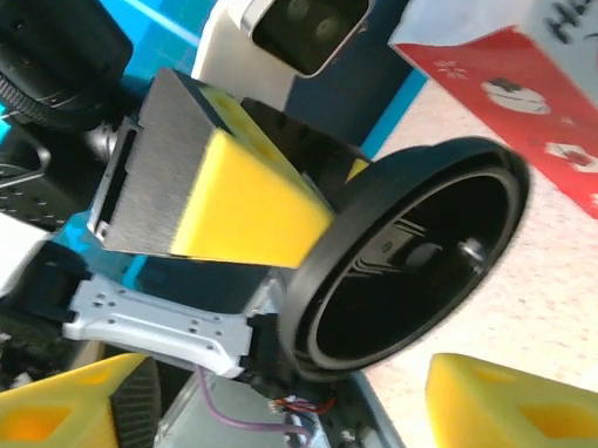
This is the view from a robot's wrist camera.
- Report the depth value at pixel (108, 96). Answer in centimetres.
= 21.7
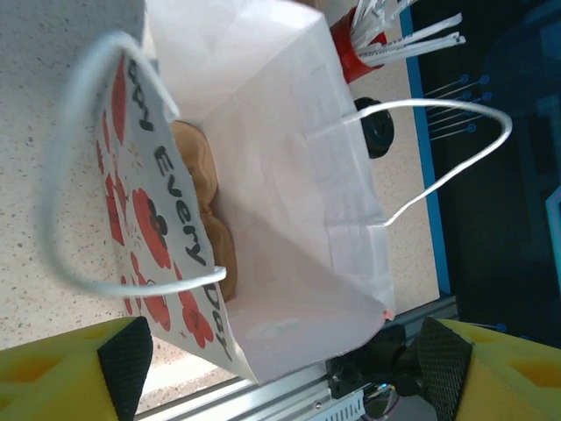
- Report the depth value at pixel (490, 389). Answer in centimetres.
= 6.4
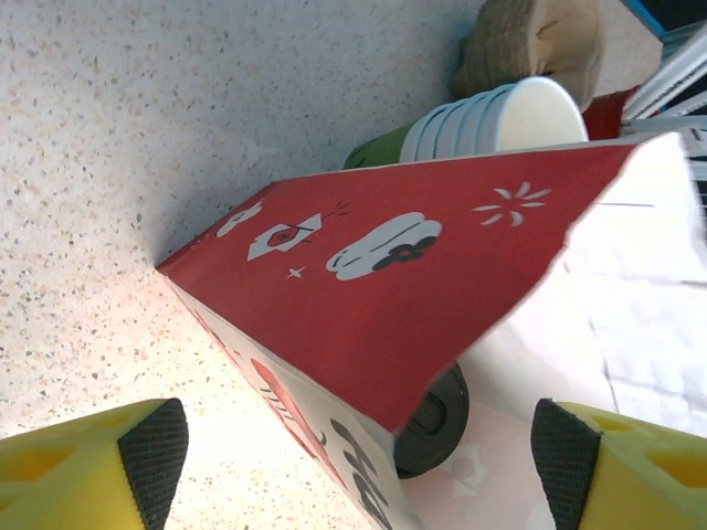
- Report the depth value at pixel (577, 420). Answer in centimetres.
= 7.6
